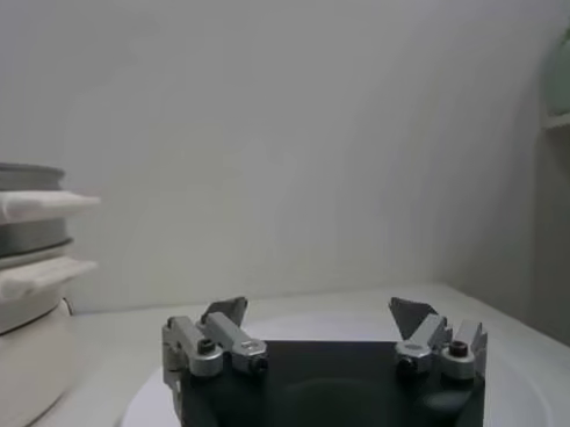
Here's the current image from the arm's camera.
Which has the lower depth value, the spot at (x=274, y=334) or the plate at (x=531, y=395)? plate at (x=531, y=395)
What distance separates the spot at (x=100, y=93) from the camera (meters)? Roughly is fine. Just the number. 0.63
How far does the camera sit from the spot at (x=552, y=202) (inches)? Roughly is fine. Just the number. 27
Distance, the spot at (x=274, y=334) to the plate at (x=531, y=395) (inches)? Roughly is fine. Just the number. 10
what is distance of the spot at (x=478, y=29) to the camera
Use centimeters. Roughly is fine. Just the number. 65
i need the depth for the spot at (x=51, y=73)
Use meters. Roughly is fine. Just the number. 0.62
